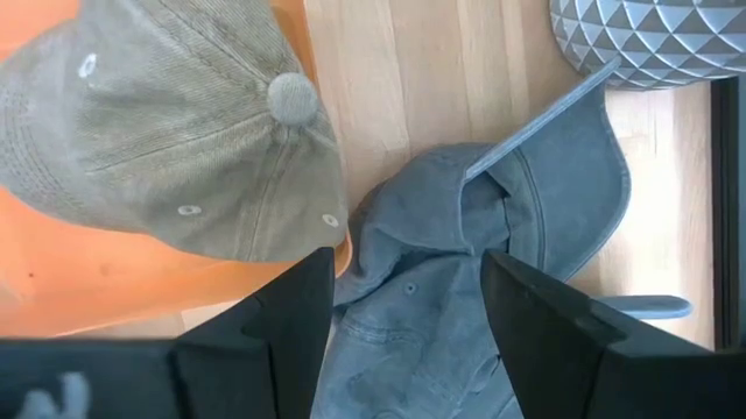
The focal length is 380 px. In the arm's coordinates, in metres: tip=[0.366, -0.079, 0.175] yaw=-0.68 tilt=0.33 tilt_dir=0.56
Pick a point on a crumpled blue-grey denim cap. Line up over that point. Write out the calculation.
Crumpled blue-grey denim cap: pixel (466, 268)
Going straight down, the gripper lands at: (365, 228)
Error right in the image ≈ 0.060 m
Error up in the image ≈ -0.023 m
Image right, in the arm's axes = (cos(yaw), sin(yaw)) = (cos(-0.68), sin(-0.68)) = (0.778, -0.629)
Image up, in the arm's axes = (-sin(yaw), cos(yaw)) = (0.629, 0.778)
Move = error right × image right + error up × image up = 0.060 × (0.778, -0.629) + (-0.023) × (0.629, 0.778) = (0.032, -0.056) m
New position = tip + move = (0.366, -0.079) + (0.032, -0.056) = (0.398, -0.135) m
Distance to move = √(0.032² + (-0.056)²) = 0.064 m
Lined up before the move (within 0.02 m)? 0.064 ≥ 0.02, so no
